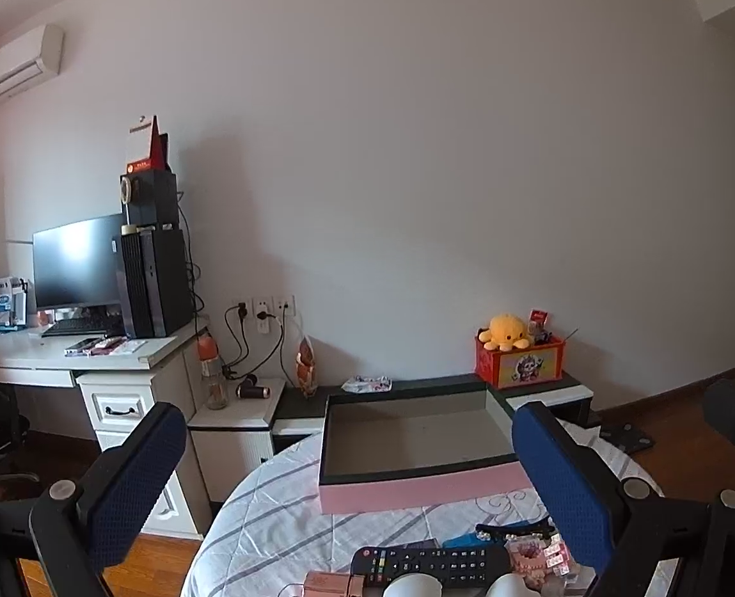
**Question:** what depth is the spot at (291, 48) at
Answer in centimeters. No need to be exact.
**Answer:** 140 centimeters

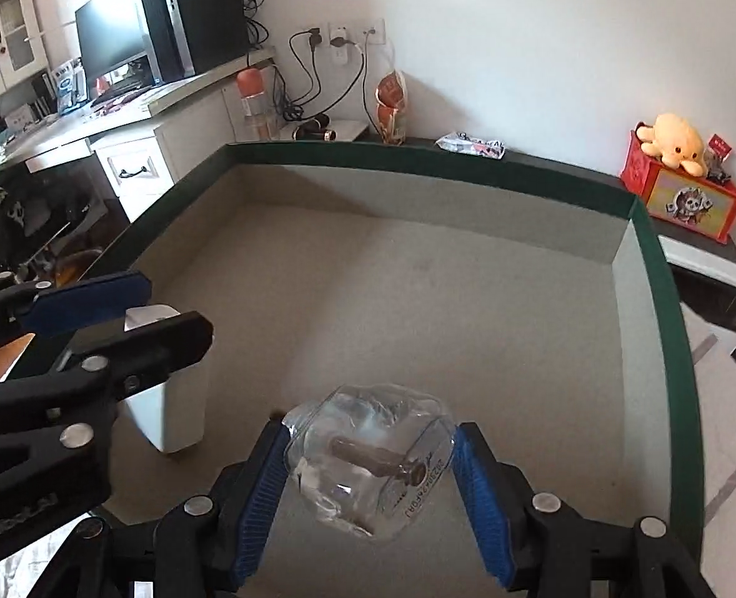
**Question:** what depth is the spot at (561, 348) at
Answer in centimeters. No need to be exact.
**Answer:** 18 centimeters

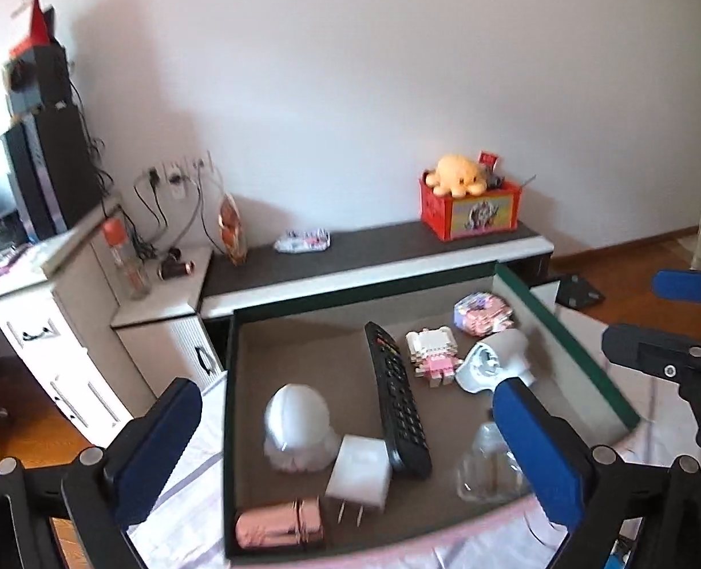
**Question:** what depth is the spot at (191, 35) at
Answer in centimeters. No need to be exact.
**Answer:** 84 centimeters

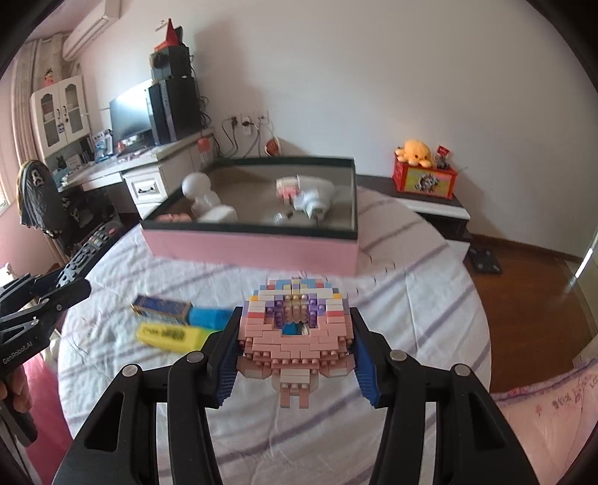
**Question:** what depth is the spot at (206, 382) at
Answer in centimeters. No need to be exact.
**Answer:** 7 centimeters

